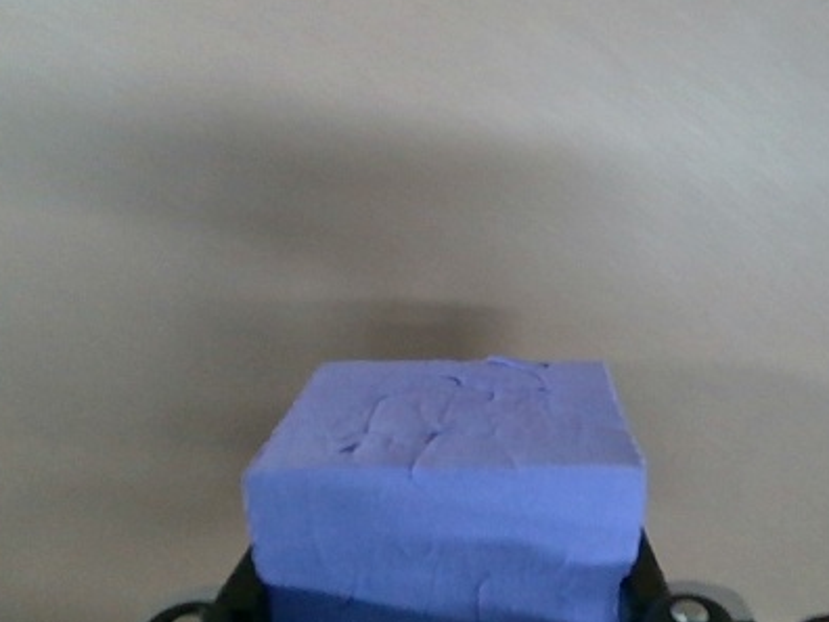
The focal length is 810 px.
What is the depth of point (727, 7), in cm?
23.2
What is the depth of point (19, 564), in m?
0.26
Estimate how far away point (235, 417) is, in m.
0.25
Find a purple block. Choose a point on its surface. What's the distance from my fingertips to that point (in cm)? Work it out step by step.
Where the fingertips would meet: at (456, 532), depth ~ 16.4 cm
Purple block: at (446, 507), depth ~ 11.8 cm
Forward = object depth - fingertip depth = 11.8 - 16.4 = -4.6 cm
Right of the fingertips ~ 0.2 cm
Down from the fingertips ~ -2.1 cm
Distance = sqrt(forward**2 + right**2 + down**2) = sqrt((-4.6)**2 + 0.2**2 + (-2.1)**2) = 5.1 cm
